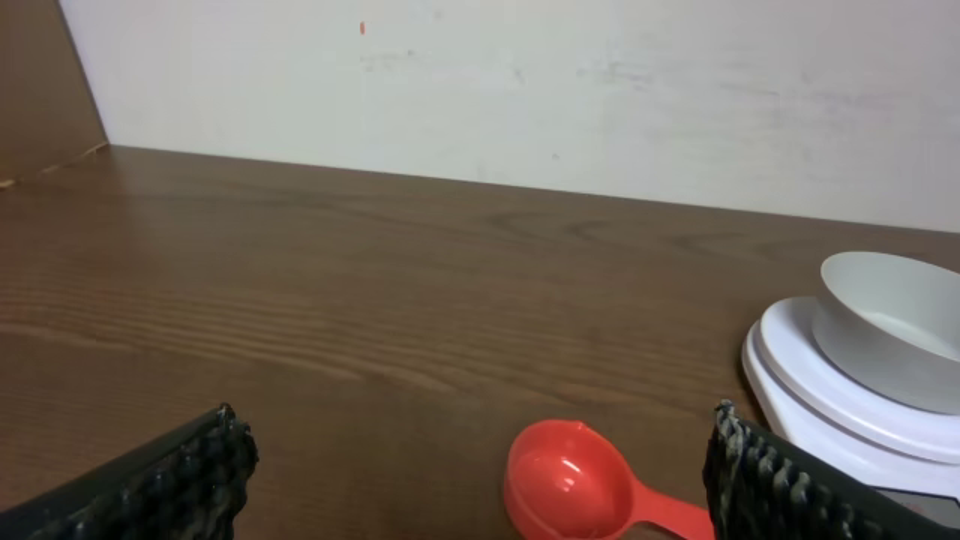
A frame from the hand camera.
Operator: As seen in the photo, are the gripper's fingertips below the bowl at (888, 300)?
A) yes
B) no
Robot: A
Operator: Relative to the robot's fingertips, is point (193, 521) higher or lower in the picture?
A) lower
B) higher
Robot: A
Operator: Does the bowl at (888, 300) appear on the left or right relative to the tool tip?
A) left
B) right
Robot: B
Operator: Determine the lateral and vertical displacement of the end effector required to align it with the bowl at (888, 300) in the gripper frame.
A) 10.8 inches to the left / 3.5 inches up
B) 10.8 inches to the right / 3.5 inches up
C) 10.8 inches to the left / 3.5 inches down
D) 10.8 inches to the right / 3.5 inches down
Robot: D
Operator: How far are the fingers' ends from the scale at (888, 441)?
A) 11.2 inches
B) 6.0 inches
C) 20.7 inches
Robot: A
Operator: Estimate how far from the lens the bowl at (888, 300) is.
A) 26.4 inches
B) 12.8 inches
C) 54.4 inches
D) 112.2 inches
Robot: B
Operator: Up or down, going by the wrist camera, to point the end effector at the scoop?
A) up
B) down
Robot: B
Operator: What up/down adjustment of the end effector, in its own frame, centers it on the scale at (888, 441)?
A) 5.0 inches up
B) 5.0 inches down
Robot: B
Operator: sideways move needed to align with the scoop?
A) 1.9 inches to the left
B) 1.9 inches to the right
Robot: B
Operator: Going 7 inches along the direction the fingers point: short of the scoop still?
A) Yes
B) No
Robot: B
